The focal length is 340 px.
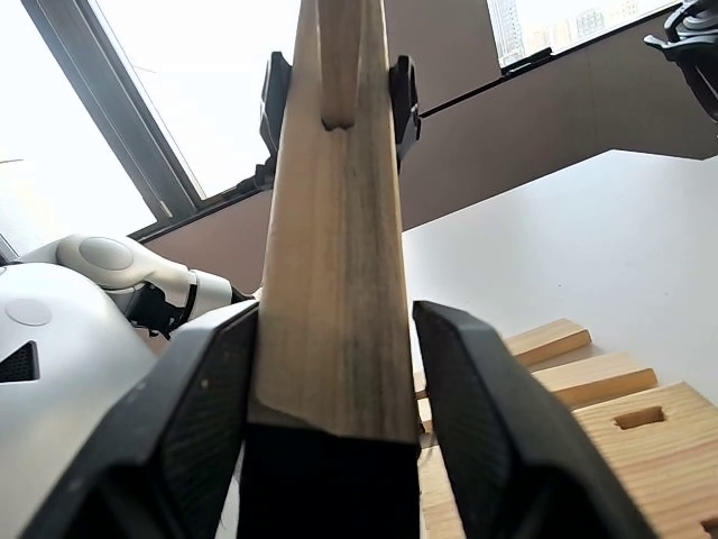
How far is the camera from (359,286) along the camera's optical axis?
0.10 m

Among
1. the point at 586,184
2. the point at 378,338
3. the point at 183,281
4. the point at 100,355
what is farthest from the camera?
the point at 586,184

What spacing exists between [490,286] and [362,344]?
0.48 meters

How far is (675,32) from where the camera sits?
747mm

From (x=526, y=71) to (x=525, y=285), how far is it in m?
1.03

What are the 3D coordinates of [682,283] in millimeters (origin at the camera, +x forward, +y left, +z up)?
(382, -375, 7)

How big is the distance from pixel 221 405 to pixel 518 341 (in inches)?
14.77

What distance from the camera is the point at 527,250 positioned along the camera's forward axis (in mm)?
560

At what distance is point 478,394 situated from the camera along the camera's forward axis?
0.06 m

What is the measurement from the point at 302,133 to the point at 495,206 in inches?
28.58

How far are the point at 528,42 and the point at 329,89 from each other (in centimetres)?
145.0

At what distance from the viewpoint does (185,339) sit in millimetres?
71

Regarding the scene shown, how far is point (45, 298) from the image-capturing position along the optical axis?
21.6 centimetres

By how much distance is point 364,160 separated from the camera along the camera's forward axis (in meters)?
0.11

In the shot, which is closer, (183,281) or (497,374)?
(497,374)

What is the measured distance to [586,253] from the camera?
19.49 inches

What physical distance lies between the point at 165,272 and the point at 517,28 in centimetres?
141.2

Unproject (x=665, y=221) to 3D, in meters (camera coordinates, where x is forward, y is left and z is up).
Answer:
(0.482, -0.448, 0.096)

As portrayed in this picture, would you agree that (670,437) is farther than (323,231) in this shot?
Yes

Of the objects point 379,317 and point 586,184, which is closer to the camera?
point 379,317

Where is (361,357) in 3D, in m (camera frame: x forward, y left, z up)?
(0.089, -0.003, -0.018)

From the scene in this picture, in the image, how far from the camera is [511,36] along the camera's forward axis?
117.3 centimetres

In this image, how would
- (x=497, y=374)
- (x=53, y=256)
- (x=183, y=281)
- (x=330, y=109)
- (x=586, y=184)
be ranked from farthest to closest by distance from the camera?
(x=586, y=184), (x=183, y=281), (x=53, y=256), (x=330, y=109), (x=497, y=374)
